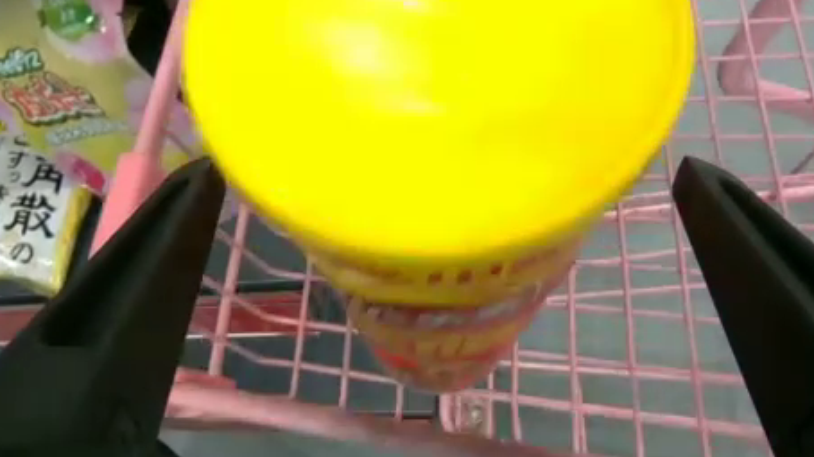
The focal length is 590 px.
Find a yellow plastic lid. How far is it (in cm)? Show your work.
Location: (441, 34)
Edge pixels: (185, 68), (691, 68)
Apparent span = 691 - 185 = 506 px
Real span: about 6.6 cm
Distance from the camera = focal length * real span / apparent span = 590 * 6.6 / 506 = 7.7 cm
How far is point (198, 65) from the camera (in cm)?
7.8
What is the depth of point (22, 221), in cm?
46.3
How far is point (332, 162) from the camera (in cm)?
7.1
